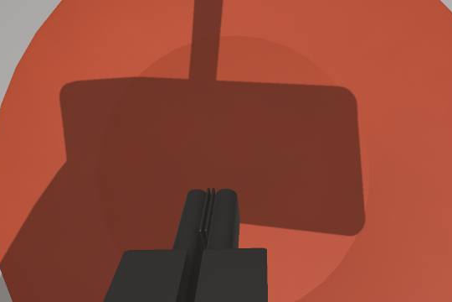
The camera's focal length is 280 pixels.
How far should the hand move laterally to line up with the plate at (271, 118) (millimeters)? Approximately 25 millimeters right.
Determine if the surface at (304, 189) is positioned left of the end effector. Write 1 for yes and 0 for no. 0
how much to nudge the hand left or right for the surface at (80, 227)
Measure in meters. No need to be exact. It comes to 0.08 meters left.
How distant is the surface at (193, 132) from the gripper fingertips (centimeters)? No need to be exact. 5 centimeters from the fingertips.
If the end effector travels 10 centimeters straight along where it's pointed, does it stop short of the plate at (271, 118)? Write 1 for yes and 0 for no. 0
